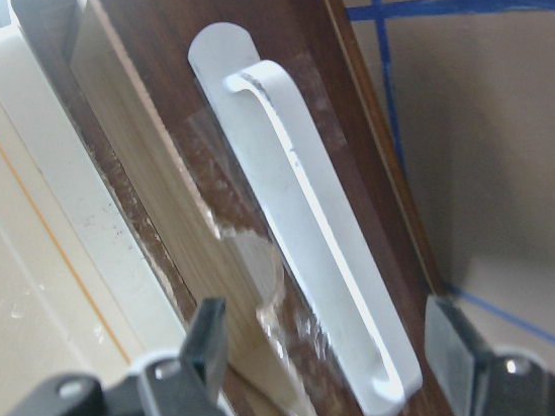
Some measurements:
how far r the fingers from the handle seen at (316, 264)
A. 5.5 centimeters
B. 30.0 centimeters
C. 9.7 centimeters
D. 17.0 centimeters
A
